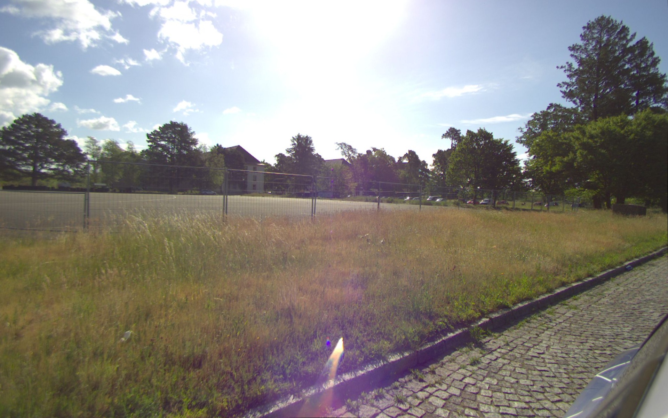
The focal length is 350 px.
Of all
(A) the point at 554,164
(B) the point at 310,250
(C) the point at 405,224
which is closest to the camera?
(B) the point at 310,250

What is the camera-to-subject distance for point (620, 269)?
802 cm

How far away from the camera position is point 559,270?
6.56 meters

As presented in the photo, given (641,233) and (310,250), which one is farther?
(641,233)

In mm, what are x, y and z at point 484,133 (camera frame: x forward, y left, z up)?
(50604, -22751, 10088)

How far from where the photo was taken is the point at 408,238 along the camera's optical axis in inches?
302

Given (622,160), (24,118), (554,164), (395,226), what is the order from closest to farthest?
1. (395,226)
2. (622,160)
3. (554,164)
4. (24,118)

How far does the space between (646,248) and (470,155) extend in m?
44.9

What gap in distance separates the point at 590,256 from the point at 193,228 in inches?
360

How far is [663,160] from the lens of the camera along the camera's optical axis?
3313cm

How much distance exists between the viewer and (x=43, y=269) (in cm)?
455

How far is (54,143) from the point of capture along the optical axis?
74.3 m

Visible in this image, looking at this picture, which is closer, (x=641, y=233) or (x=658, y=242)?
(x=658, y=242)

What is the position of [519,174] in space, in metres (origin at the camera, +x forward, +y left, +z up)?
(46.24, -25.44, 3.95)

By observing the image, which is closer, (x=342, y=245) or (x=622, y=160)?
(x=342, y=245)

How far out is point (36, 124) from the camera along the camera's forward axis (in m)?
75.0

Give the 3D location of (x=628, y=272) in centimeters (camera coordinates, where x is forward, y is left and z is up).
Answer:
(815, -705, -152)

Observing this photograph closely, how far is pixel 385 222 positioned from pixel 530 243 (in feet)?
12.3

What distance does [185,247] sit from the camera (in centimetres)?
530

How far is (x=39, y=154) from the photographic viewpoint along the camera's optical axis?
2886 inches

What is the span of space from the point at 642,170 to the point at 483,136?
61.8 feet

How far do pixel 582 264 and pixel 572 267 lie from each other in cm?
136

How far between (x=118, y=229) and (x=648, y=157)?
153ft
